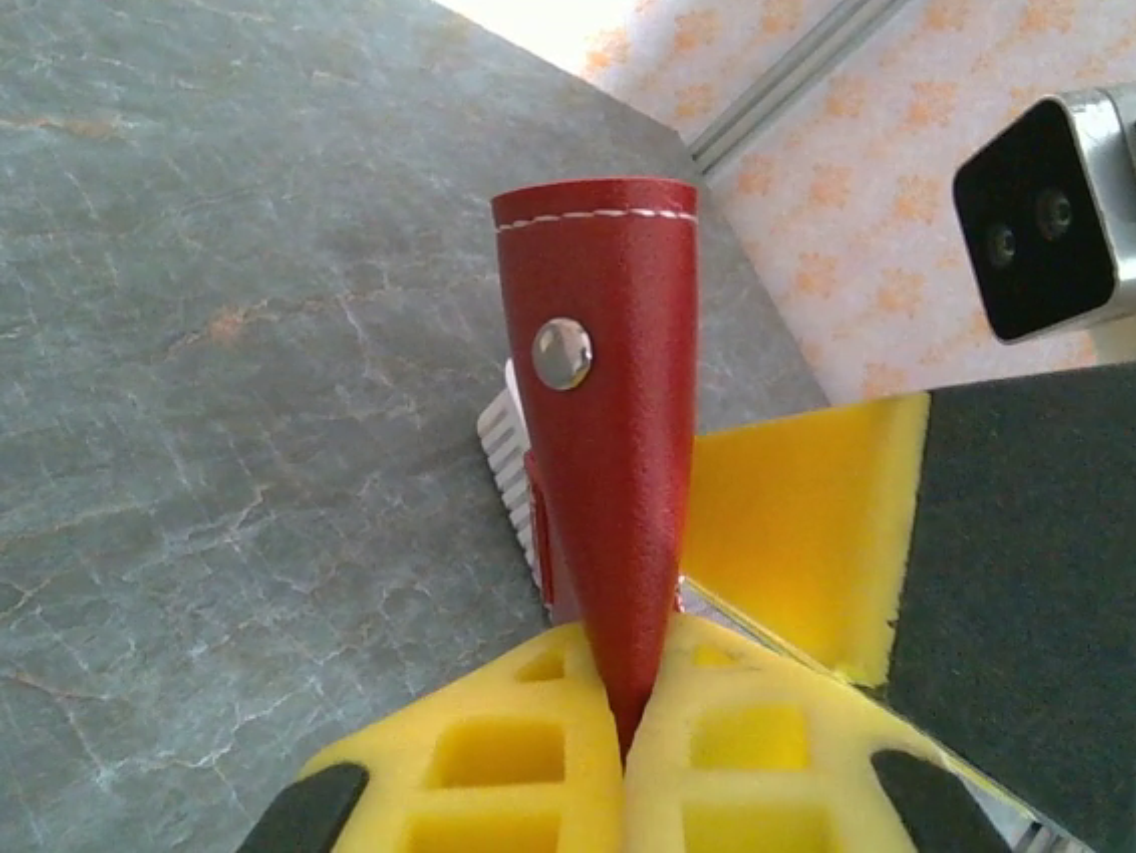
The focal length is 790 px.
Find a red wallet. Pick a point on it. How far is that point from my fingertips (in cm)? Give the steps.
Where the fingertips would meet: pixel (642, 665), depth ≈ 9.4 cm
Red wallet: pixel (613, 434), depth ≈ 7.2 cm
Ahead = object depth − fingertip depth = 7.2 − 9.4 = -2.2 cm
Right of the fingertips ≈ -0.3 cm
Down from the fingertips ≈ -2.9 cm
Distance = √(ahead² + right² + down²) = √((-2.2)² + (-0.3)² + (-2.9)²) = 3.7 cm
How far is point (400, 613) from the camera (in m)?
0.296
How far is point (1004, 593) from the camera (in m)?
0.087
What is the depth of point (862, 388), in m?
0.788
